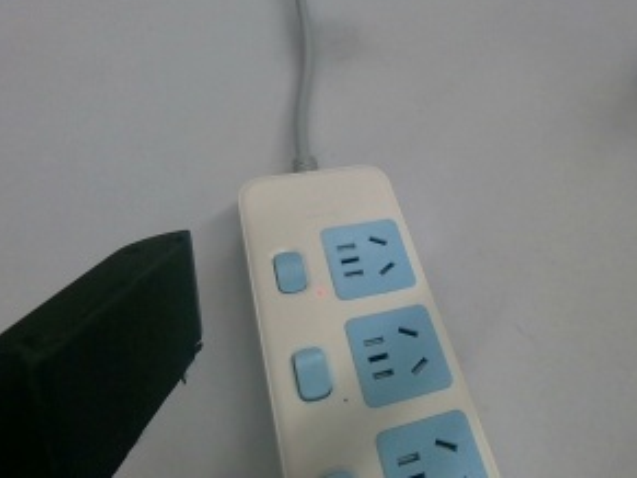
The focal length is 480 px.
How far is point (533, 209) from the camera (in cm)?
27.1
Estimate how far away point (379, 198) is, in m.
0.22
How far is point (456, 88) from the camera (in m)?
0.32
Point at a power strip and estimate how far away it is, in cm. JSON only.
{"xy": [373, 411], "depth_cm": 16.9}
